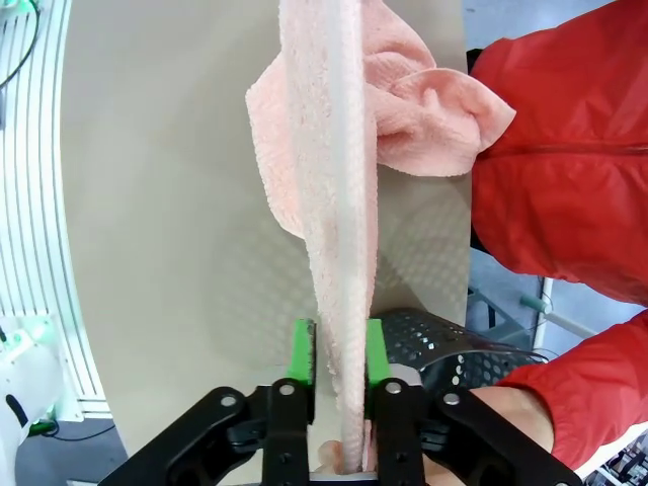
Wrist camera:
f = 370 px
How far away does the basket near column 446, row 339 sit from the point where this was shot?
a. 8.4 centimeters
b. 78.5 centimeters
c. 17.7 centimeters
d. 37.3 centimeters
d

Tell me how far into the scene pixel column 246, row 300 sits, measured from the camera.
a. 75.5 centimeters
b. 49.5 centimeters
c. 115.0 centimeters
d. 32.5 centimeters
b

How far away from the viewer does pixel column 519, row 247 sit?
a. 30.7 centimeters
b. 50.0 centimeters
b

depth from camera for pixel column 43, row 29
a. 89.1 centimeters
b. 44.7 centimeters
b

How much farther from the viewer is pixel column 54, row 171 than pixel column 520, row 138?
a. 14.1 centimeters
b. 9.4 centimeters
b

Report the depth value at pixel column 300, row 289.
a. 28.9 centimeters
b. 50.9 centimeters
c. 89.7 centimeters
b

